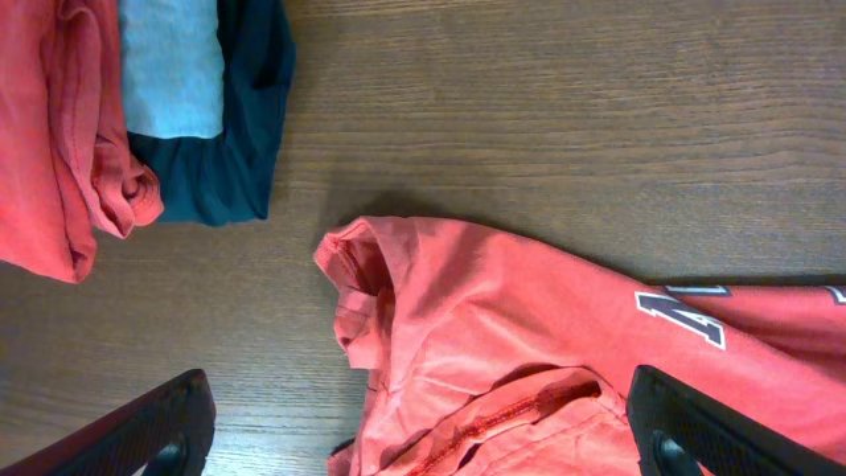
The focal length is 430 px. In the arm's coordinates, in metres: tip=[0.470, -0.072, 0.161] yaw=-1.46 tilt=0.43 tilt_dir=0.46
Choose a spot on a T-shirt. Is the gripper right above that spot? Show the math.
T-shirt: at (500, 335)
Going straight down, the gripper lands at: (460, 285)
Error right in the image ≈ 0.023 m
Error up in the image ≈ -0.030 m
Image right, in the arm's axes = (cos(yaw), sin(yaw)) = (cos(-1.46), sin(-1.46)) = (0.111, -0.994)
Image up, in the arm's axes = (-sin(yaw), cos(yaw)) = (0.994, 0.111)
Move = error right · image right + error up · image up = 0.023 · (0.111, -0.994) + (-0.030) · (0.994, 0.111) = (-0.027, -0.026) m
Goal = tip + move = (0.470, -0.072) + (-0.027, -0.026) = (0.443, -0.098) m
Length of the move = √((-0.027)² + (-0.026)²) = 0.037 m
Lined up (within 0.02 m)? 0.037 ≥ 0.02, so no
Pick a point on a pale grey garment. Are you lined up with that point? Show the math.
Pale grey garment: at (172, 57)
Going straight down, the gripper lands at: (460, 285)
Error right in the image ≈ -0.135 m
Error up in the image ≈ 0.112 m
Image right, in the arm's axes = (cos(yaw), sin(yaw)) = (cos(-1.46), sin(-1.46)) = (0.111, -0.994)
Image up, in the arm's axes = (-sin(yaw), cos(yaw)) = (0.994, 0.111)
Move = error right · image right + error up · image up = -0.135 · (0.111, -0.994) + 0.112 · (0.994, 0.111) = (0.096, 0.147) m
Goal = tip + move = (0.470, -0.072) + (0.096, 0.147) = (0.566, 0.075) m
Length of the move = √(0.096² + 0.147²) = 0.176 m
Lined up (within 0.02 m)? 0.176 ≥ 0.02, so no
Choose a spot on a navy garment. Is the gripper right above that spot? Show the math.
Navy garment: at (213, 171)
Going straight down, the gripper lands at: (460, 285)
Error right in the image ≈ -0.142 m
Error up in the image ≈ 0.062 m
Image right, in the arm's axes = (cos(yaw), sin(yaw)) = (cos(-1.46), sin(-1.46)) = (0.111, -0.994)
Image up, in the arm's axes = (-sin(yaw), cos(yaw)) = (0.994, 0.111)
Move = error right · image right + error up · image up = -0.142 · (0.111, -0.994) + 0.062 · (0.994, 0.111) = (0.046, 0.148) m
Goal = tip + move = (0.470, -0.072) + (0.046, 0.148) = (0.516, 0.076) m
Length of the move = √(0.046² + 0.148²) = 0.155 m
Lined up (within 0.02 m)? 0.155 ≥ 0.02, so no
